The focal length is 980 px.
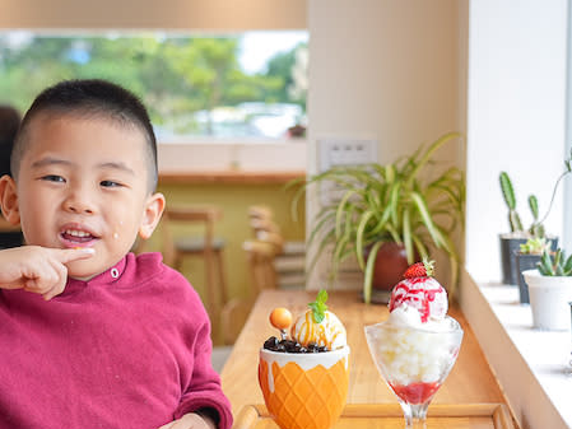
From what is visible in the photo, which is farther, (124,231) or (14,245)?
(14,245)

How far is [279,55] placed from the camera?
24.5 feet

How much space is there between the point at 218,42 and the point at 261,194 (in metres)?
1.35

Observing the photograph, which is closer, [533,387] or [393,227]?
[533,387]

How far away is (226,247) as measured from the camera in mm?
6995

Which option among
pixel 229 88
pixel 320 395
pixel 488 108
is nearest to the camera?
pixel 320 395

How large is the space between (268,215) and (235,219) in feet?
3.78

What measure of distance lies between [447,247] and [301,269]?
2551mm

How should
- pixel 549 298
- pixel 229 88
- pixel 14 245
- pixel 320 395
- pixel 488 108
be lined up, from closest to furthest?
1. pixel 320 395
2. pixel 549 298
3. pixel 488 108
4. pixel 14 245
5. pixel 229 88

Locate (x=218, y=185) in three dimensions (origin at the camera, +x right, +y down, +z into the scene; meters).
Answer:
(-0.47, -0.20, 6.88)

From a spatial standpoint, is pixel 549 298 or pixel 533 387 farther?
pixel 549 298

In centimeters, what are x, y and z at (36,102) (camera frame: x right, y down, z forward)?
(-33, -15, 134)

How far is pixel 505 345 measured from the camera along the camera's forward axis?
1.65 m

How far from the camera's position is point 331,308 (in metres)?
2.47

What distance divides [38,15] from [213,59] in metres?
1.29

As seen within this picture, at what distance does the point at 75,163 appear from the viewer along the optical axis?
4.25 feet

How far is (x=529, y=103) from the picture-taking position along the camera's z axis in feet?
7.75

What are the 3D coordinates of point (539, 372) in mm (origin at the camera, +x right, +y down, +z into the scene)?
(350, 218, 1335)

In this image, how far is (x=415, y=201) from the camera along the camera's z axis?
99.9 inches

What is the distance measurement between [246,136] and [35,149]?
6.12 metres

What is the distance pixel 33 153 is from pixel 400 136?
1.64 m

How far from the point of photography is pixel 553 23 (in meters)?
2.32

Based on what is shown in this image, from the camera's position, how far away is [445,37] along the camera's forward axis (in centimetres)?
277
